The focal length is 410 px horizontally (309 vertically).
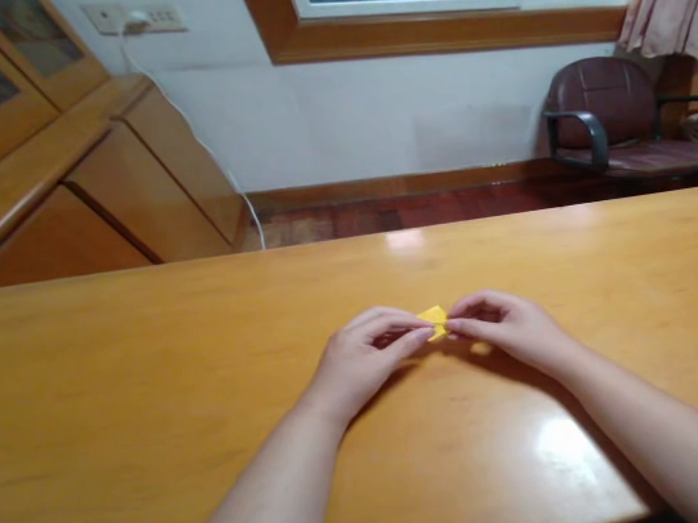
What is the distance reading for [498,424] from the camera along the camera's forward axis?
13.55 inches

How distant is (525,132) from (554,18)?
0.539 meters

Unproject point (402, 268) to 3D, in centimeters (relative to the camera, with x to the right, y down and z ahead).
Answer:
(7.0, 1.2, 54.2)

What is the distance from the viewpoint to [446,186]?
184.4 cm

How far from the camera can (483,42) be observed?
4.744ft

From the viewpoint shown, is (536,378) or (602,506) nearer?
(602,506)

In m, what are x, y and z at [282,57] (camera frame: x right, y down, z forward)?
(-0.204, -0.930, 1.586)

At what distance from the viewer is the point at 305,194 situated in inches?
80.69

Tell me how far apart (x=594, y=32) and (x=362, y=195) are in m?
1.258

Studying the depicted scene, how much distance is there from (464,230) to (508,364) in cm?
28.8

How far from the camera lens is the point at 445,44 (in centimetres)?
147.2

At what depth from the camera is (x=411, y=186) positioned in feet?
6.229

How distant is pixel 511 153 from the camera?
1.808m

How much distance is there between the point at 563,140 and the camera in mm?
1464

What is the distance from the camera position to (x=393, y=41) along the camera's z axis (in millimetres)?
1484

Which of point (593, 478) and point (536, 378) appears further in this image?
point (536, 378)

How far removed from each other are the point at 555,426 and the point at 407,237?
37.8 centimetres

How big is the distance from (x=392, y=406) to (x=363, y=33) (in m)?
1.621

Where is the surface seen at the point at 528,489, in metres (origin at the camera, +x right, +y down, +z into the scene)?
(0.137, 0.241, 0.293)

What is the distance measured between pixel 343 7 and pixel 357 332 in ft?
5.078
